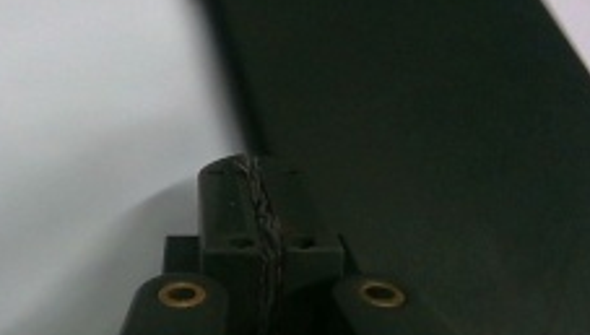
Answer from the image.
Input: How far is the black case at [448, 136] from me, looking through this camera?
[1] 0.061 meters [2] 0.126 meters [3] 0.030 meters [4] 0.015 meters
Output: [2]
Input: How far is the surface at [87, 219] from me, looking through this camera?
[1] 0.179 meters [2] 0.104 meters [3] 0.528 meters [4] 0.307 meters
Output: [2]
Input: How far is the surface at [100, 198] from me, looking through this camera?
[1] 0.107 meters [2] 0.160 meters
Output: [1]
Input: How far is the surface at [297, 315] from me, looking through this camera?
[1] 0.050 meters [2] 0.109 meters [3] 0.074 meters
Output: [3]
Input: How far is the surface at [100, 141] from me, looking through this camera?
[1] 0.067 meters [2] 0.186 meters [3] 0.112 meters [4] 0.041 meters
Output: [3]
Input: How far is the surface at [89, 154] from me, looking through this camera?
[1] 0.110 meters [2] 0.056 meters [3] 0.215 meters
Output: [1]
